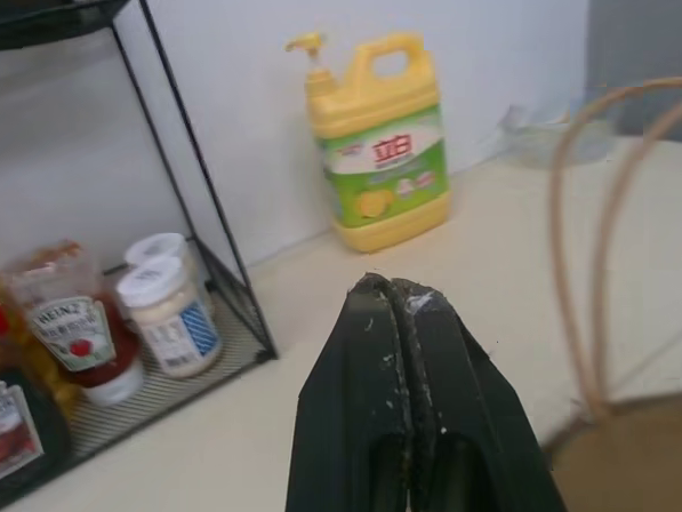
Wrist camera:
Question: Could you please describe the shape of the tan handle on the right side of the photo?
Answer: It is a thin, curved loop that arches upward.

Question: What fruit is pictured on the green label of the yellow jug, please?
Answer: A lemon

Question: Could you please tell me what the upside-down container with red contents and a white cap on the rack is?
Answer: A Heinz ketchup bottle

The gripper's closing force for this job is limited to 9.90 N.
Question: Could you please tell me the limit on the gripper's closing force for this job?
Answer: 9.90 N

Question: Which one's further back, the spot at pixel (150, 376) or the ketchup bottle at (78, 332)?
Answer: the spot at pixel (150, 376)

